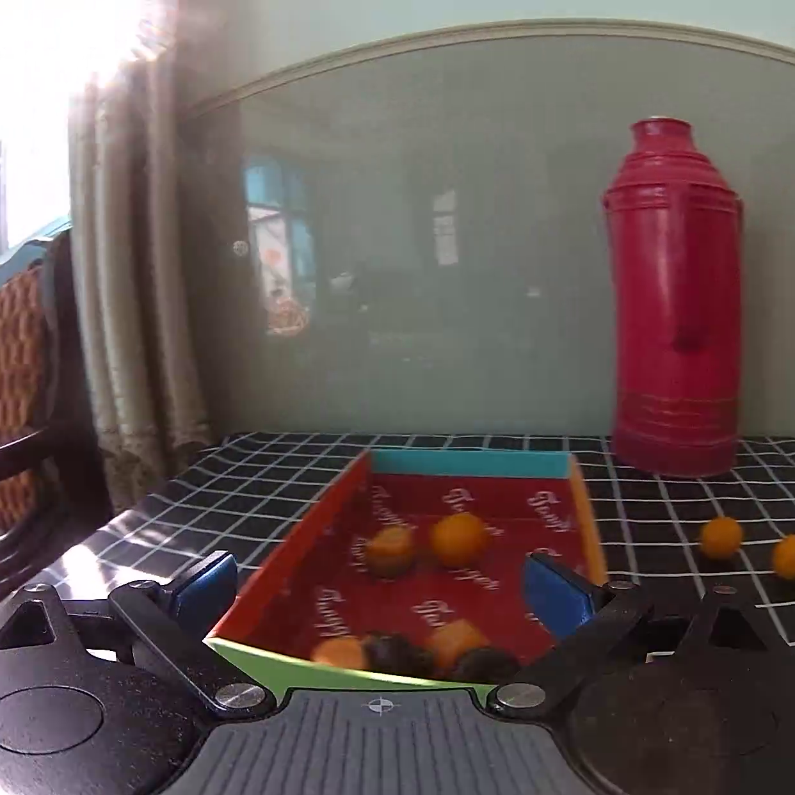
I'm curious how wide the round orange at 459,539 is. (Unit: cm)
3.8cm
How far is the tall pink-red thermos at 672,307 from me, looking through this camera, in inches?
13.7in
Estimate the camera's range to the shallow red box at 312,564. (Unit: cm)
28.3cm
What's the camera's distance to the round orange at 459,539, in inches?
11.8in
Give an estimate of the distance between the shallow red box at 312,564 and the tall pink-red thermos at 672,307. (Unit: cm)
35.9cm
